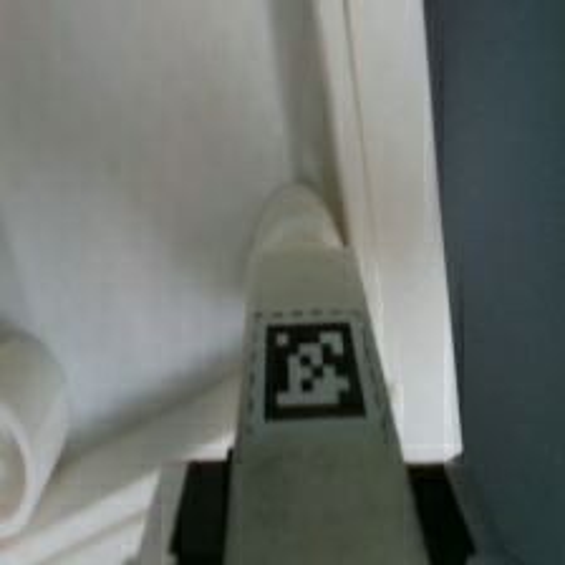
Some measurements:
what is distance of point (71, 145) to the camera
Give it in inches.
5.6 in
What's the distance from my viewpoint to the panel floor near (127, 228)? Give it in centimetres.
14.8 cm
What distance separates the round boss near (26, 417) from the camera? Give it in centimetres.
13.8 cm
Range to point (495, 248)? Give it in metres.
0.155 m
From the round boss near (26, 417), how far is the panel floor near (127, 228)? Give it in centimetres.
5.0 cm
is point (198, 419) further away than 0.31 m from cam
No
